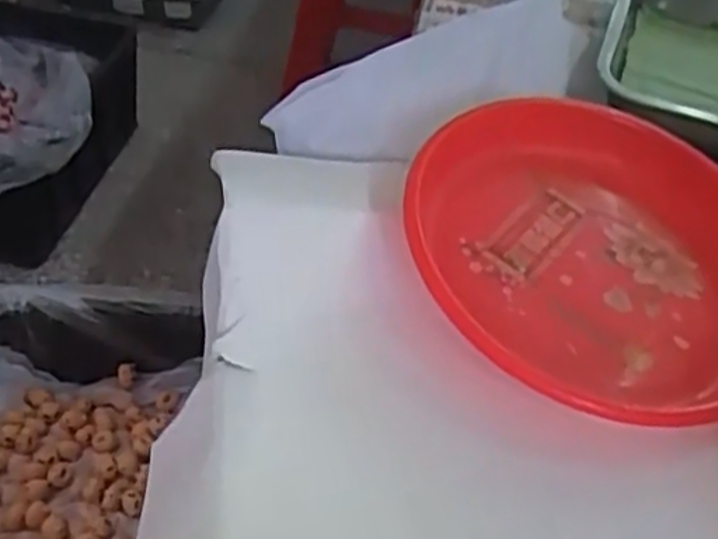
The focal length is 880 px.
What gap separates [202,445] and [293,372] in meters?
0.062

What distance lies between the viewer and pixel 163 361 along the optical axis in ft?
3.465

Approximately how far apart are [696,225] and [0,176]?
113.2 cm

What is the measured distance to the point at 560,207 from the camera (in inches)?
22.65

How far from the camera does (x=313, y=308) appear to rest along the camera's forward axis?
49.0cm

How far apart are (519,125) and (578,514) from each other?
0.874 ft

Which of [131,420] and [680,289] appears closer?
[680,289]

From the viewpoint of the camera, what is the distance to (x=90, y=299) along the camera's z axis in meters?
1.029

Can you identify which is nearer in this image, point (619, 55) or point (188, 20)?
point (619, 55)

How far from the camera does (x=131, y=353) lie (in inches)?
41.49

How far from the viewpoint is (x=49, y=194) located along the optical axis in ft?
4.566

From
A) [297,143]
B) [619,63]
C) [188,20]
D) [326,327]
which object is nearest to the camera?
[326,327]

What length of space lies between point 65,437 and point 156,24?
174.8 centimetres

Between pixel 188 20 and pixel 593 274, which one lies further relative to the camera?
pixel 188 20

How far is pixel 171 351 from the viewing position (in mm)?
1049

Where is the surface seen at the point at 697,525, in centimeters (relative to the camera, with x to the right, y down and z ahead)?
(16.1, 12.3, 43.8)

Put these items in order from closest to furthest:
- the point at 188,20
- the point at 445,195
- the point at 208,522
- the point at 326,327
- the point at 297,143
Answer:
the point at 208,522 → the point at 326,327 → the point at 445,195 → the point at 297,143 → the point at 188,20

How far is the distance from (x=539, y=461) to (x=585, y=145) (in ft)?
0.774

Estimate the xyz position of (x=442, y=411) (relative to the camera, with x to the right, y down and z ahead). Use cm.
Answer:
(4.3, 7.4, 46.1)

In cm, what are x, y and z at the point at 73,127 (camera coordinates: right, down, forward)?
(-51.7, -25.9, 156.8)

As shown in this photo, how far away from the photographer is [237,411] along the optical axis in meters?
0.465

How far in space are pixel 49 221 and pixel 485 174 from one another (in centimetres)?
104.9

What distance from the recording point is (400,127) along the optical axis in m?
0.594
